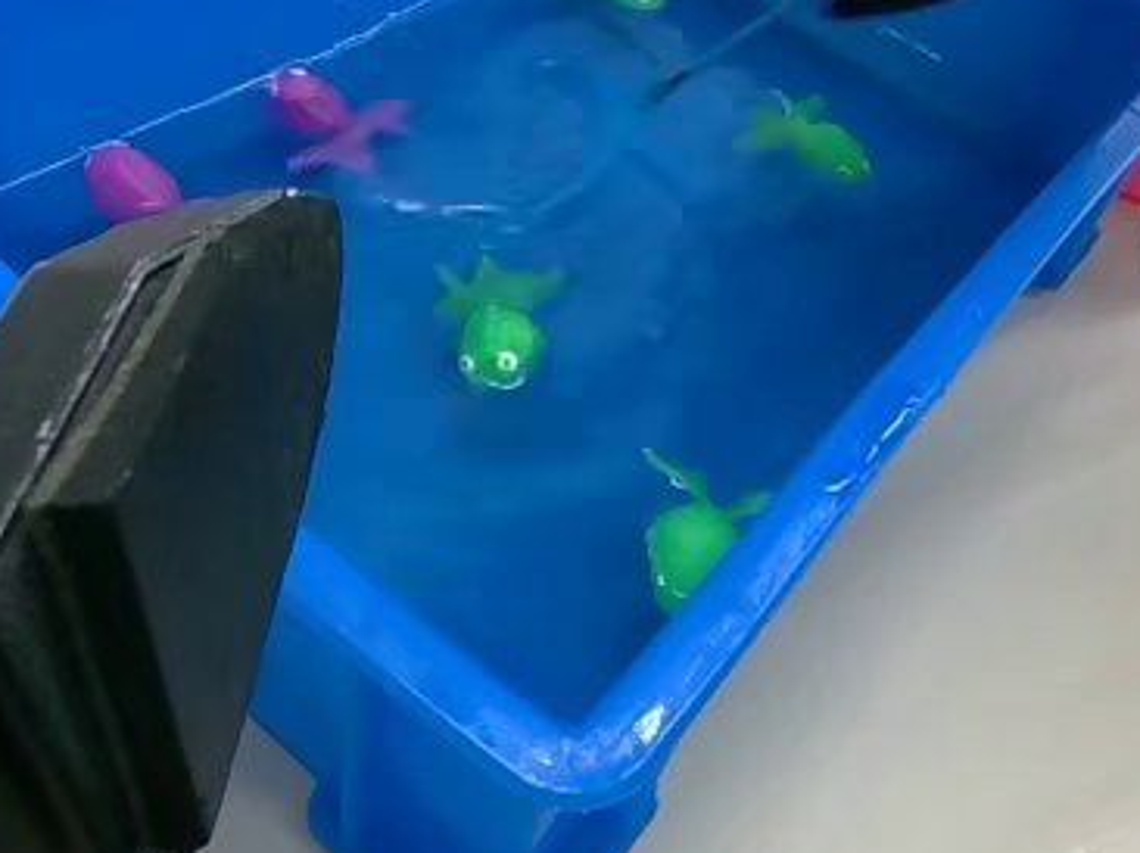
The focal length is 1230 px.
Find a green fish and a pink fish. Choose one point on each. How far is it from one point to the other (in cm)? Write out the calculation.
Green fish: at (499, 353), depth ≈ 26.4 cm
Pink fish: at (132, 188), depth ≈ 25.8 cm
Gap across the image ≈ 8.5 cm
Depth gap = 26.4 - 25.8 = 0.6 cm
Straight-line distance = √(gap across the image² + depth gap²) = √(8.5² + 0.6²) = 8.5 cm
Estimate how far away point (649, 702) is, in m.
0.15
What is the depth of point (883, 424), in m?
0.20
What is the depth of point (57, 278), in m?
0.07
